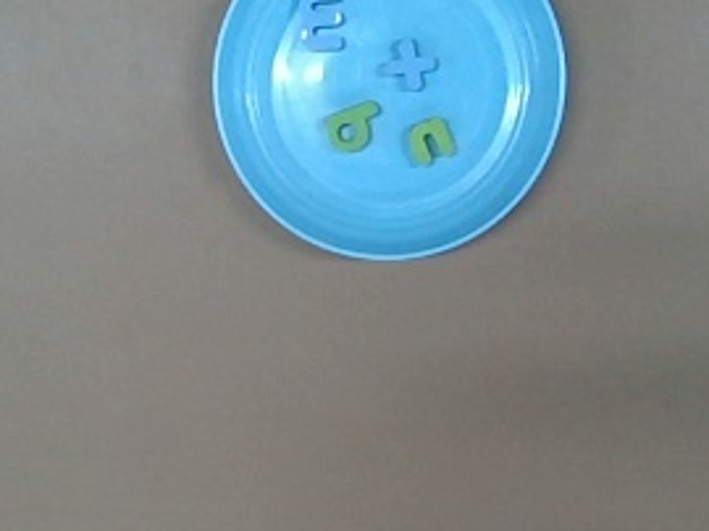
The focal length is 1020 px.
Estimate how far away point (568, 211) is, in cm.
61.1
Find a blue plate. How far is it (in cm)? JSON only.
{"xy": [389, 74], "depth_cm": 59.3}
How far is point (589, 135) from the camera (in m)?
0.603
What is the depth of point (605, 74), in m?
0.597
